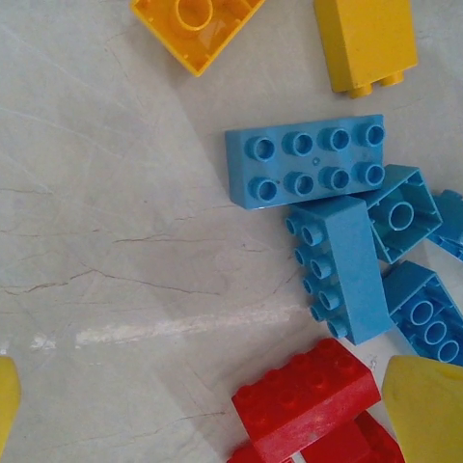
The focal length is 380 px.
1. Swiping the red lego at pixel (x=320, y=391) away from the gripper: left or right, from the camera's view?
right
2. Want the red lego at pixel (x=320, y=391) farther from the image centre? Push it from which side, left or right?
left
3. If fog creeps into the image from the top edge, which of the red lego at pixel (x=320, y=391) or the yellow brick at pixel (x=367, y=34) is swallowed first?
the yellow brick
4. If the photo were read like a map with north at the top, which of the yellow brick at pixel (x=367, y=34) or the red lego at pixel (x=320, y=391) would be further north?
the yellow brick
